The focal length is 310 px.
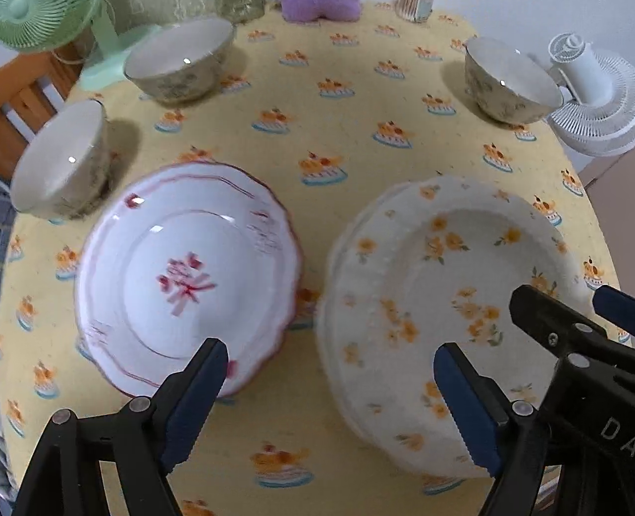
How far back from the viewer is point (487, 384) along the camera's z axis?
0.08 metres

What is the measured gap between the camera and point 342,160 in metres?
0.26

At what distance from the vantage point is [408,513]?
0.15 meters

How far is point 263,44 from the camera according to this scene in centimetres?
33.1

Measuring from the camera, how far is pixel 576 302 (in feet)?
0.56

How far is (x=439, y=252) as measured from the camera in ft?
0.67

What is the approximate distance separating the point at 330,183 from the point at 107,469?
1.024ft

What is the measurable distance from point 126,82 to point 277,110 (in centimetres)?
25.3

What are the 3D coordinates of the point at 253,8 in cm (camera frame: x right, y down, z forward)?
(-10.3, -38.3, 34.3)

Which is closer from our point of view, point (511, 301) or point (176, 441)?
point (176, 441)

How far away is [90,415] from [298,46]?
0.46 m

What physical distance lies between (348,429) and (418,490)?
74mm

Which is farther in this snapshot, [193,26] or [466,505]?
[193,26]

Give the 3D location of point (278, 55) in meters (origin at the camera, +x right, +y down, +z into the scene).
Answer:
(-0.051, -0.254, 0.320)

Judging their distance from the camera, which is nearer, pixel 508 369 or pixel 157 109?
pixel 508 369

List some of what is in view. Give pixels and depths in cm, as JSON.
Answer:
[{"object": "red-patterned plate", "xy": [187, 277], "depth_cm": 21.4}]

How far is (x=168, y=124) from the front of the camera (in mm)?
278

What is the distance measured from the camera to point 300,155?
0.26 meters
